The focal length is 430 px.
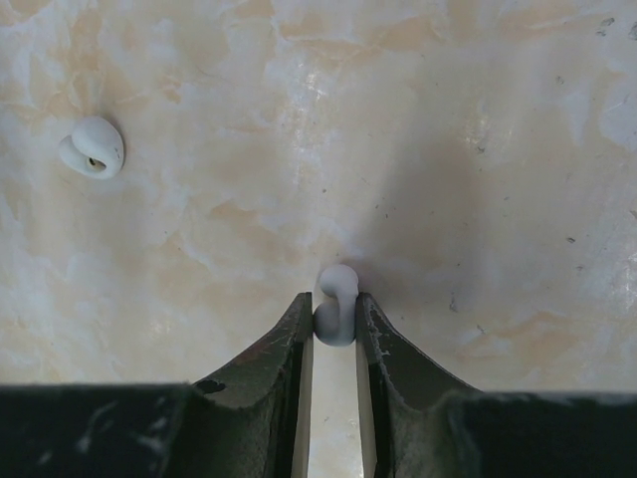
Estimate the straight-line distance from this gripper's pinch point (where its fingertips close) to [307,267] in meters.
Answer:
0.02

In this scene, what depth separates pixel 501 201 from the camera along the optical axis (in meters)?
0.12

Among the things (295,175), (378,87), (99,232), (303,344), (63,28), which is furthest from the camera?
(99,232)

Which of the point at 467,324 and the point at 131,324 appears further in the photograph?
the point at 131,324

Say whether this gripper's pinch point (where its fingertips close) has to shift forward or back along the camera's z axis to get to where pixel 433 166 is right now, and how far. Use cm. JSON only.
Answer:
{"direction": "back", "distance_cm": 2.1}

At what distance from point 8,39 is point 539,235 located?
0.22 meters

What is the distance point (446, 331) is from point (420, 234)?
0.03 meters

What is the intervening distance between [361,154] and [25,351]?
0.24 metres

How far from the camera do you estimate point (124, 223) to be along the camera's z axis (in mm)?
191

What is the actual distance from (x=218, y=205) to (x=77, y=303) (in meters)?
0.11

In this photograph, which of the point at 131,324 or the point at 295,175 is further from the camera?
the point at 131,324

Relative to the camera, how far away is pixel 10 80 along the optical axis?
19.5 centimetres

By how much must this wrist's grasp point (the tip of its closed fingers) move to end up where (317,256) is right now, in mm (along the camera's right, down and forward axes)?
(-7, -15, 5)

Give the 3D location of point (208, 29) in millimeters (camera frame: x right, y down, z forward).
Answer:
(-37, -70, 147)

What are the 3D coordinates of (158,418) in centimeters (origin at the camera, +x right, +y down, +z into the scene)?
(-1.2, 1.3, 3.3)

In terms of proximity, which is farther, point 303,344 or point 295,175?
point 295,175

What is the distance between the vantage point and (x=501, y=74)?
11.3 cm

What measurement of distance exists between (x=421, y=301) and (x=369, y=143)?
0.178 feet

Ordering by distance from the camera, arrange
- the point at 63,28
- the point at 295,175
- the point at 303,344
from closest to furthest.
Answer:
1. the point at 303,344
2. the point at 295,175
3. the point at 63,28

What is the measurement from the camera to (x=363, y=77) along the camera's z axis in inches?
5.09

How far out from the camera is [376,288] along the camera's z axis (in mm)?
148

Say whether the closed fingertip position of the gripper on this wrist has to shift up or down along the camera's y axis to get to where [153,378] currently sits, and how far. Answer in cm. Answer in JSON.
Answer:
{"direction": "down", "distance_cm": 4.7}

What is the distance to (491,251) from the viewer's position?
5.02 inches

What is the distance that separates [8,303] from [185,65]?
0.601 ft

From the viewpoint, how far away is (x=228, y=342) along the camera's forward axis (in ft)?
0.61

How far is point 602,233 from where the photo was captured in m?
0.11

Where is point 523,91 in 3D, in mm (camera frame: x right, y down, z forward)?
(55, -40, 112)
